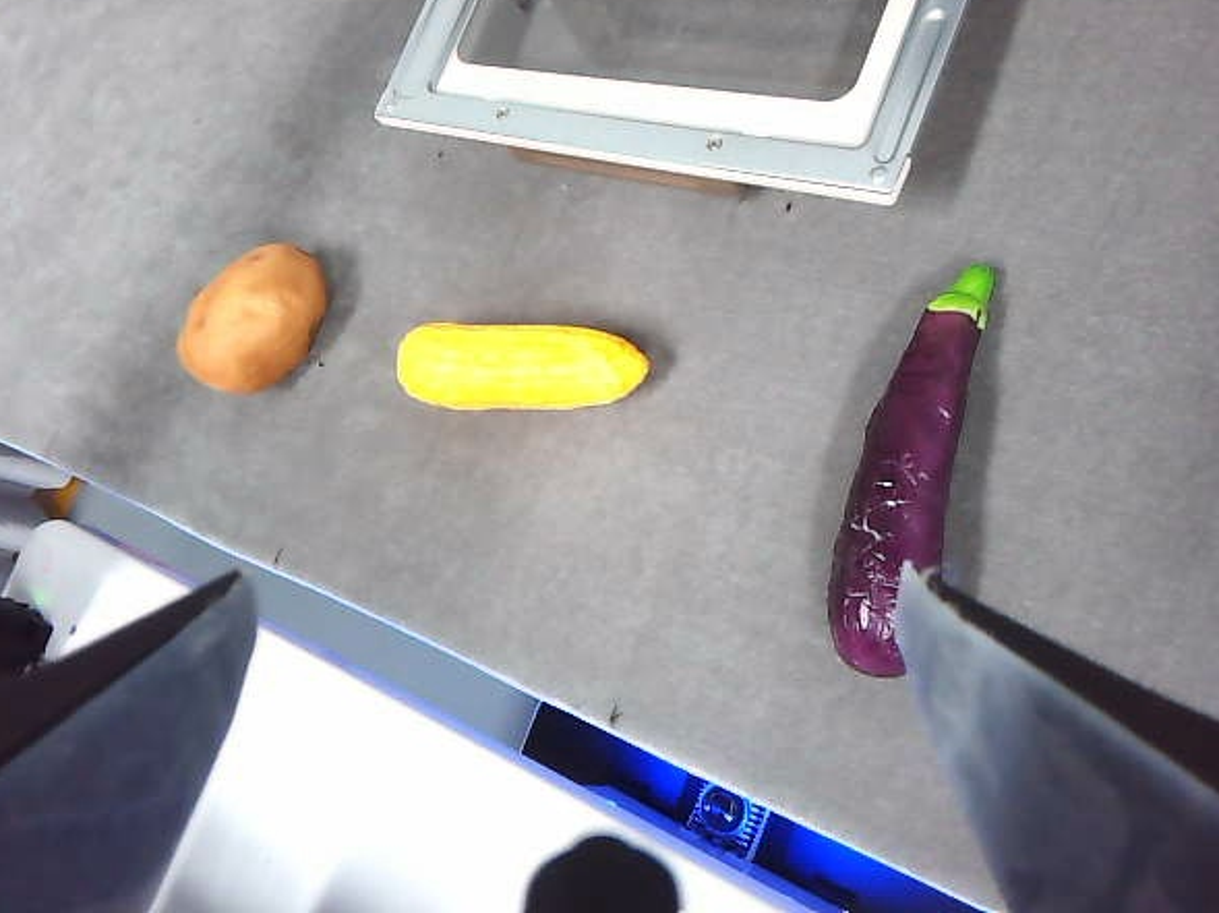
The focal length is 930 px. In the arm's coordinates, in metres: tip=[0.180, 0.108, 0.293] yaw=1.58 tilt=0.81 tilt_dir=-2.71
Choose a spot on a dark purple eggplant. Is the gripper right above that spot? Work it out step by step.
Dark purple eggplant: at (909, 466)
Where the gripper would land: (873, 721)
Gap right in the picture ≈ 0.028 m
Gap up in the picture ≈ 0.091 m
Picture right, in the arm's axes = (cos(yaw), sin(yaw)) = (cos(1.58), sin(1.58)) = (-0.009, 1.000)
Picture up, in the arm's axes = (-sin(yaw), cos(yaw)) = (-1.000, -0.009)
Move = gap right × picture right + gap up × picture up = 0.028 × (-0.009, 1.000) + 0.091 × (-1.000, -0.009) = (-0.091, 0.027) m
Target = tip + move = (0.180, 0.108) + (-0.091, 0.027) = (0.089, 0.135) m
Length of the move = √((-0.091)² + 0.027²) = 0.095 m
Lined up (within 0.02 m)? 0.095 ≥ 0.02, so no
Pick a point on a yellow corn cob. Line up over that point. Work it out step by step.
Yellow corn cob: at (522, 363)
Where the gripper would land: (873, 721)
Gap right in the picture ≈ -0.140 m
Gap up in the picture ≈ 0.159 m
Picture right, in the arm's axes = (cos(yaw), sin(yaw)) = (cos(1.58), sin(1.58)) = (-0.009, 1.000)
Picture up, in the arm's axes = (-sin(yaw), cos(yaw)) = (-1.000, -0.009)
Move = gap right × picture right + gap up × picture up = -0.140 × (-0.009, 1.000) + 0.159 × (-1.000, -0.009) = (-0.158, -0.141) m
Target = tip + move = (0.180, 0.108) + (-0.158, -0.141) = (0.022, -0.033) m
Length of the move = √((-0.158)² + (-0.141)²) = 0.212 m
Lined up already (within 0.02 m)? 0.212 ≥ 0.02, so no
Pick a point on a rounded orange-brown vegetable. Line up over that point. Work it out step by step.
Rounded orange-brown vegetable: at (253, 315)
Where the gripper would land: (873, 721)
Gap right in the picture ≈ -0.301 m
Gap up in the picture ≈ 0.209 m
Picture right, in the arm's axes = (cos(yaw), sin(yaw)) = (cos(1.58), sin(1.58)) = (-0.009, 1.000)
Picture up, in the arm's axes = (-sin(yaw), cos(yaw)) = (-1.000, -0.009)
Move = gap right × picture right + gap up × picture up = -0.301 × (-0.009, 1.000) + 0.209 × (-1.000, -0.009) = (-0.206, -0.303) m
Target = tip + move = (0.180, 0.108) + (-0.206, -0.303) = (-0.026, -0.195) m
Length of the move = √((-0.206)² + (-0.303)²) = 0.366 m
Lined up already (within 0.02 m)? 0.366 ≥ 0.02, so no
